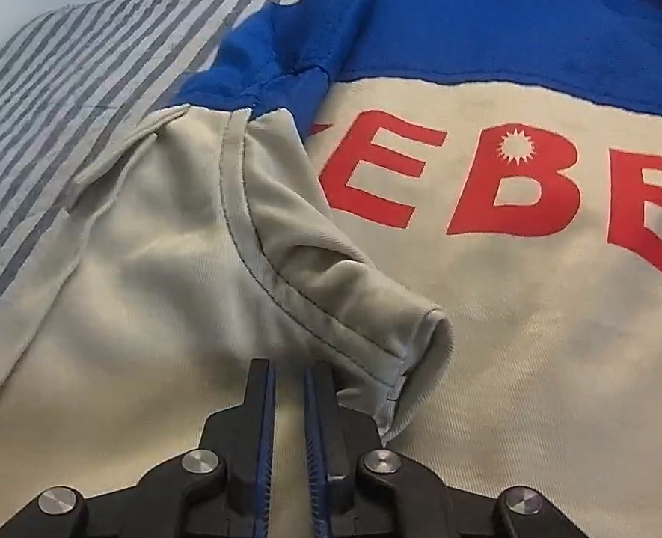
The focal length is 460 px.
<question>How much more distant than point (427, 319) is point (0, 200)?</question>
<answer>About 3.8 inches.</answer>
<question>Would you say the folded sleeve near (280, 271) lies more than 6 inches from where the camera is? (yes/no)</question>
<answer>No.</answer>
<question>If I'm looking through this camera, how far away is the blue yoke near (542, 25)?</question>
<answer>About 8.0 inches.</answer>
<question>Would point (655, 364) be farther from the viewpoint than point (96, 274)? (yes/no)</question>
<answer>No.</answer>
